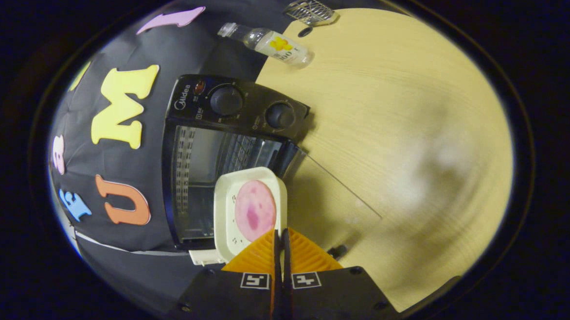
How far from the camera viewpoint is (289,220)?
0.812ft

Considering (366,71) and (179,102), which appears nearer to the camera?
(179,102)

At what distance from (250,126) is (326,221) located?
0.563 feet

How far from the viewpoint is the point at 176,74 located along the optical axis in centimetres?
38.8

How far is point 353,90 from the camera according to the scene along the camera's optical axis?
0.600 ft

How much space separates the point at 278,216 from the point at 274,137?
12.1cm

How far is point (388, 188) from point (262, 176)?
140mm

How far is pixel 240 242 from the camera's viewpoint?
0.18 metres

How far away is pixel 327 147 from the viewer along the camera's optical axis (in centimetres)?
21.2

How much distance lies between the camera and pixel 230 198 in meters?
0.22

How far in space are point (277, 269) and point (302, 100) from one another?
0.909 ft

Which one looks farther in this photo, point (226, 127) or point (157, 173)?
point (157, 173)

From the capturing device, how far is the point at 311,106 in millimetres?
245

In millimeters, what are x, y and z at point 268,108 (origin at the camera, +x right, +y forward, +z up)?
(-19, 180, 72)

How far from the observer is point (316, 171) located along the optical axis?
0.22 meters

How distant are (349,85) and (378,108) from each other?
2.49 inches

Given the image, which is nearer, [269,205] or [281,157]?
[269,205]

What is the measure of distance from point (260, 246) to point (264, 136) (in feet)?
0.49

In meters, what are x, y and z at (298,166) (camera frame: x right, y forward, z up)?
(0.022, 0.247, -0.012)

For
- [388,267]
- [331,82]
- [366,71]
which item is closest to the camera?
[388,267]

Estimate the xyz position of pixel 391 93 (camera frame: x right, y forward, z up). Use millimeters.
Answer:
(130, 140, 95)

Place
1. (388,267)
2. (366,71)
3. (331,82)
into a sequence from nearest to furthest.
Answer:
(388,267) < (366,71) < (331,82)

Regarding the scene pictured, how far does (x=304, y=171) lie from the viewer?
0.24 metres
